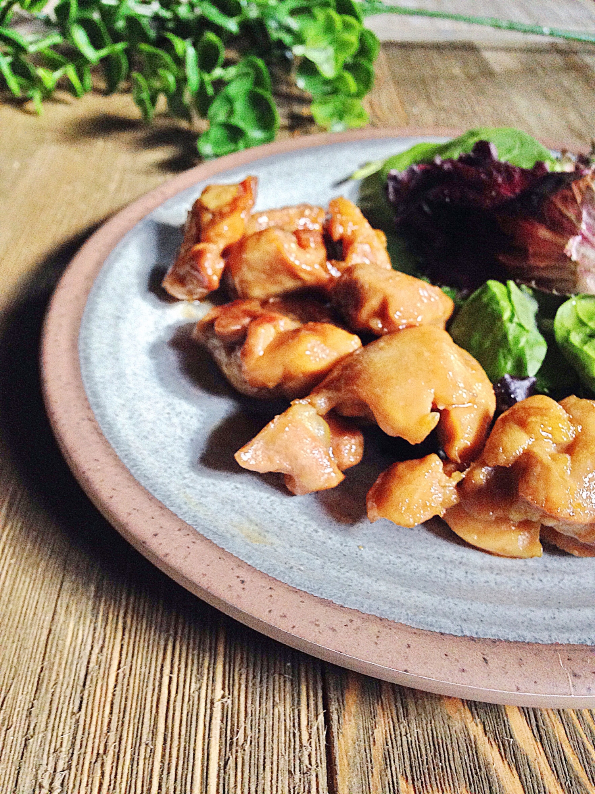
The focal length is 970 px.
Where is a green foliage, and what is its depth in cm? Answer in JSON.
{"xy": [501, 330], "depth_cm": 32.1}
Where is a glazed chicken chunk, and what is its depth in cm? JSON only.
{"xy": [400, 411], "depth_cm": 28.8}
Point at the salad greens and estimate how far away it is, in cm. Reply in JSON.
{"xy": [464, 144], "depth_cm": 39.0}
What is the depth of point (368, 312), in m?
0.32
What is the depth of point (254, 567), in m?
0.26
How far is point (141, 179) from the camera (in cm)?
44.4
